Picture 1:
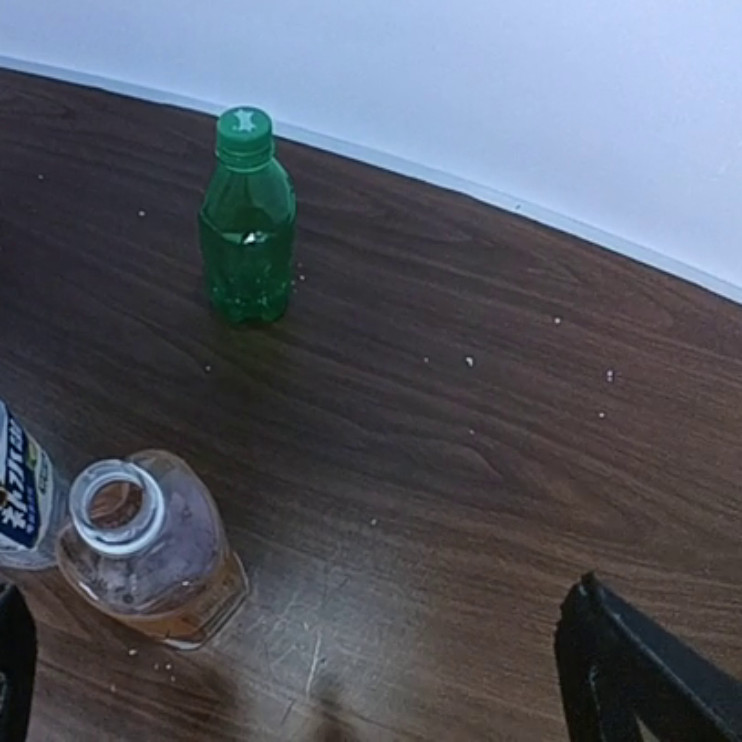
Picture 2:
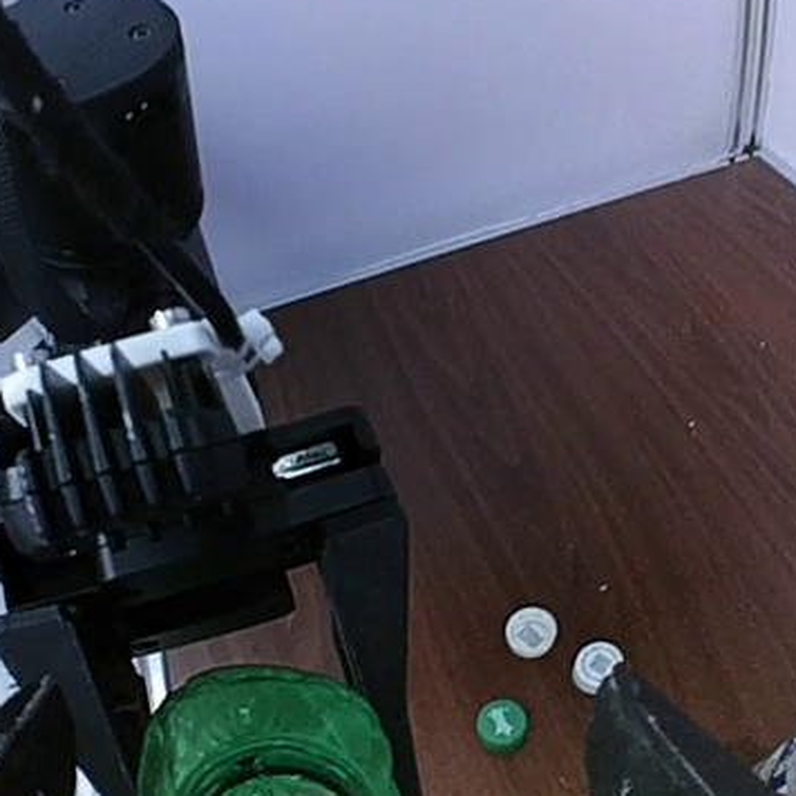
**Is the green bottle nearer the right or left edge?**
left

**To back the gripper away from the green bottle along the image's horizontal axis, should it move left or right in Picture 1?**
right

